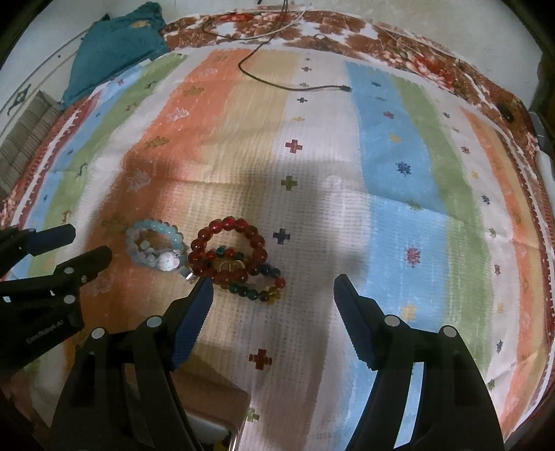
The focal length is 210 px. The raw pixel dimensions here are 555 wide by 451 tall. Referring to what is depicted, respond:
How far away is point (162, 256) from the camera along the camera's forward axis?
6.78 inches

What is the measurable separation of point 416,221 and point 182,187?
0.859ft

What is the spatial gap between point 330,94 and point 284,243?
262mm

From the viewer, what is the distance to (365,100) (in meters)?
0.29

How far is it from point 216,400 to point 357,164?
0.28m

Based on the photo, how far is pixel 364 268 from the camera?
18.1cm

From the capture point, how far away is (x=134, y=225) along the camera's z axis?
7.84 inches

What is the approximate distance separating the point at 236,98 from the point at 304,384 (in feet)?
1.22

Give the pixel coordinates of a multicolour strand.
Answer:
(264, 290)

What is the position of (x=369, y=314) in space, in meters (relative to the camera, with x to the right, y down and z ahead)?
(0.041, 0.038, 0.082)

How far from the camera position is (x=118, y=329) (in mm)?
152

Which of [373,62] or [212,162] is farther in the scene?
[373,62]

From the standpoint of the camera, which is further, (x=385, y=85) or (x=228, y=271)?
(x=385, y=85)

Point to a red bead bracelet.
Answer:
(229, 250)

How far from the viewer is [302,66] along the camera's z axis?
333 mm

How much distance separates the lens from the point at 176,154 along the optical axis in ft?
0.78

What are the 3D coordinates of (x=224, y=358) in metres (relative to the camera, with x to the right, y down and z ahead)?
(-0.045, 0.112, 0.153)

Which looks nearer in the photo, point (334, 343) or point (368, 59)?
point (334, 343)

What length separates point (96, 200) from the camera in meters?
0.21
